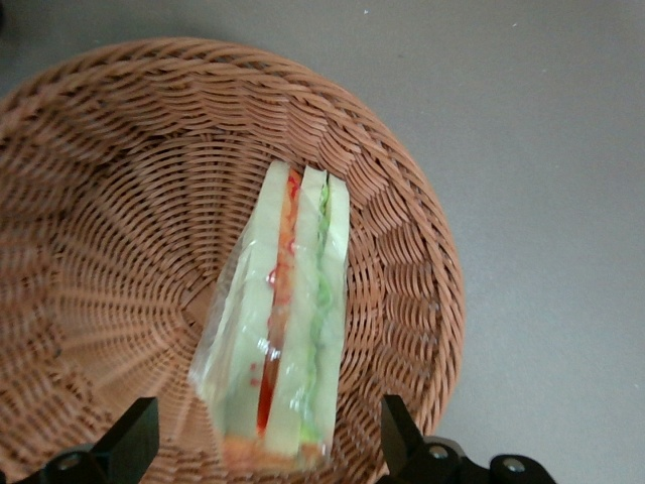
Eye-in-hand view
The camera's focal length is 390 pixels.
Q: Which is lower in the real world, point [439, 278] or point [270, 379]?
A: point [439, 278]
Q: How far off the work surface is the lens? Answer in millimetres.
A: 254
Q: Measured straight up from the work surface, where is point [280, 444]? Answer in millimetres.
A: 132
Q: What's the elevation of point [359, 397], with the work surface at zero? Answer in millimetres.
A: 18
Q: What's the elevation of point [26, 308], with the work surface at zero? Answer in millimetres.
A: 23
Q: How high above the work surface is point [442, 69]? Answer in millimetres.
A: 0
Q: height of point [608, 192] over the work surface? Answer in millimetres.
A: 0
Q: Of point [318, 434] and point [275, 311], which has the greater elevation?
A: point [318, 434]
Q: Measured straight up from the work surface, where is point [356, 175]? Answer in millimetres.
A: 31
